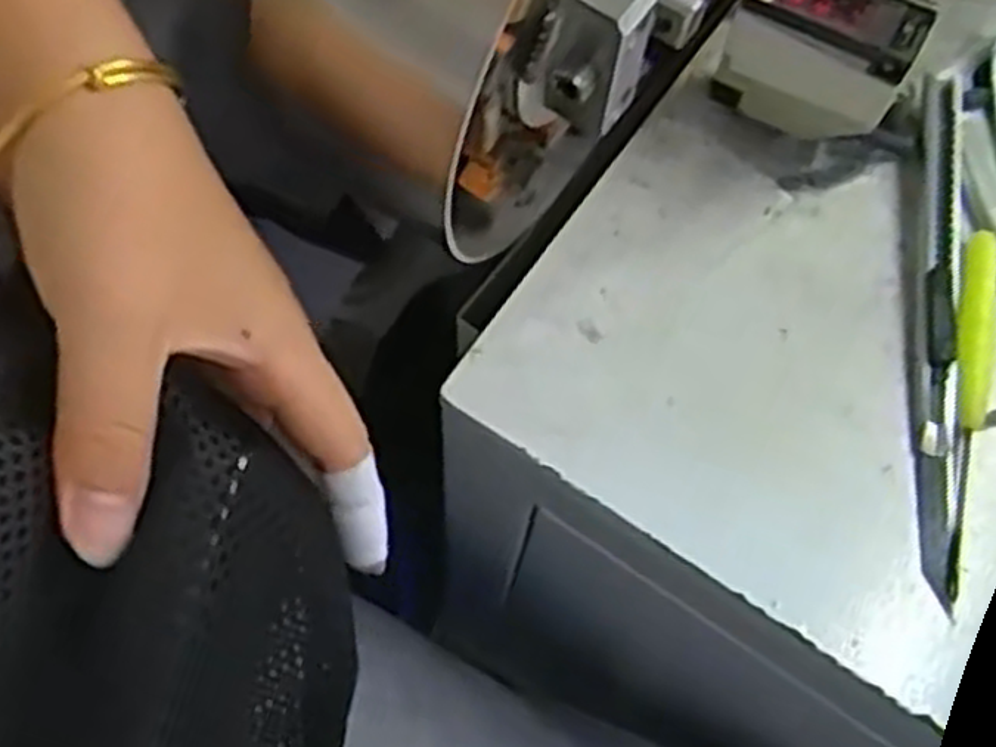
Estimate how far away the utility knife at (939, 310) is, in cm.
32.8
